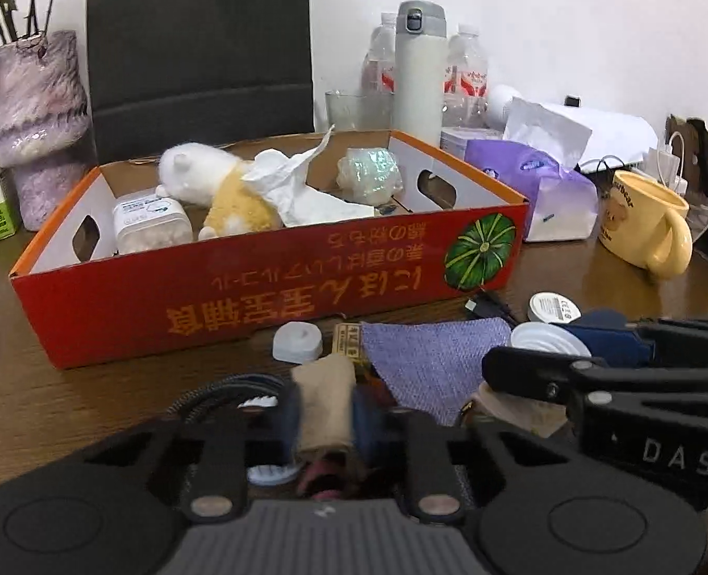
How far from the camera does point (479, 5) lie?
49.5 centimetres

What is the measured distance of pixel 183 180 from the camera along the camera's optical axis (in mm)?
287

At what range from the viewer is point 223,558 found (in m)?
0.04

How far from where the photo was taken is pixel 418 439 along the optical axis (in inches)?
3.33

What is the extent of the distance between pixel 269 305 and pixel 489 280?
15.7 cm

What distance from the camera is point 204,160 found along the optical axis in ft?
0.95

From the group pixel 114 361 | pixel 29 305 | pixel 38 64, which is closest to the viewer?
pixel 29 305

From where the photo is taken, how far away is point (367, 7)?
1.498 feet

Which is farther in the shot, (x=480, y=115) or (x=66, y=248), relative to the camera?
(x=480, y=115)

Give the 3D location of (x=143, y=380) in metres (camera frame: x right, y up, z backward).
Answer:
(-0.119, -0.052, -0.193)

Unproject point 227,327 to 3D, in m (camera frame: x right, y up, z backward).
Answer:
(-0.072, -0.023, -0.214)

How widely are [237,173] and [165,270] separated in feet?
0.45

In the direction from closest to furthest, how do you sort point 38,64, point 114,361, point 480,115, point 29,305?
point 29,305
point 114,361
point 38,64
point 480,115

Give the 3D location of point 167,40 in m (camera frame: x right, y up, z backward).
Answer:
(-0.193, 0.267, -0.319)

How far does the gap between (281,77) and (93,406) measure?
0.37 metres

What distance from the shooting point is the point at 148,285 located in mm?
180

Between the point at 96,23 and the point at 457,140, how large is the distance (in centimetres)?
45.0

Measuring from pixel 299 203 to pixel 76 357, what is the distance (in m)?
0.18

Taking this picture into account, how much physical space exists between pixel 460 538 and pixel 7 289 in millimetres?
407

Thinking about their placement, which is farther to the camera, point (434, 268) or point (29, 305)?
point (434, 268)

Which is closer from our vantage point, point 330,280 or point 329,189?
point 330,280

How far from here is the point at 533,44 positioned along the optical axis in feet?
1.84

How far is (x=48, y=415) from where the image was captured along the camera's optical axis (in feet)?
0.53
